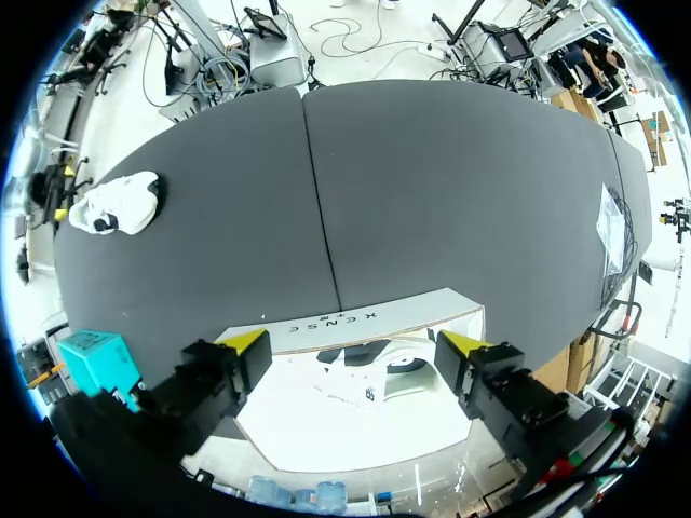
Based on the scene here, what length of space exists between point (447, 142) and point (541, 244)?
0.291 m

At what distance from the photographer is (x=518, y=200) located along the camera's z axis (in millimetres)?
339

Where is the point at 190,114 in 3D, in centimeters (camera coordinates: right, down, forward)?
(-83.9, -73.6, 80.7)

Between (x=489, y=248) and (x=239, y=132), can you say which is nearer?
(x=239, y=132)

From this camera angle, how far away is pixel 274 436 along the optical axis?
335mm

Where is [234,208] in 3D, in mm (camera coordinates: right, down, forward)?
(-178, -71, 316)

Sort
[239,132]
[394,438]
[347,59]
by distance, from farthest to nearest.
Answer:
[347,59], [394,438], [239,132]

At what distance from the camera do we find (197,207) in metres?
0.311

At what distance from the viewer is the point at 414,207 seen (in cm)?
33.0

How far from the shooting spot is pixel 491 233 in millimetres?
341

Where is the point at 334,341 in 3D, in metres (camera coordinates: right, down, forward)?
(-0.018, 0.100, 0.247)

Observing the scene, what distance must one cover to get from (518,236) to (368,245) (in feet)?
0.966

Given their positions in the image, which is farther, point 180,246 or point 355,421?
point 355,421

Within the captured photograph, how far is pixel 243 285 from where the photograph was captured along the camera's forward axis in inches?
12.90

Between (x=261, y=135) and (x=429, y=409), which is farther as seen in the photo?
(x=429, y=409)

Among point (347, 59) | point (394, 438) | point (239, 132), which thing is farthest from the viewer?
point (347, 59)

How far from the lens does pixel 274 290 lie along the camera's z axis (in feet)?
1.086

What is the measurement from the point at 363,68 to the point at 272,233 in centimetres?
126.8

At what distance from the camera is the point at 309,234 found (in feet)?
1.069

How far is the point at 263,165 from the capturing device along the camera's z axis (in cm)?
31.2

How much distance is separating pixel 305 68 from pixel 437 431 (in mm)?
1422

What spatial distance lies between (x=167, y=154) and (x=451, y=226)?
1.731 feet

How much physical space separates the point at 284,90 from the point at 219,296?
36.4 cm
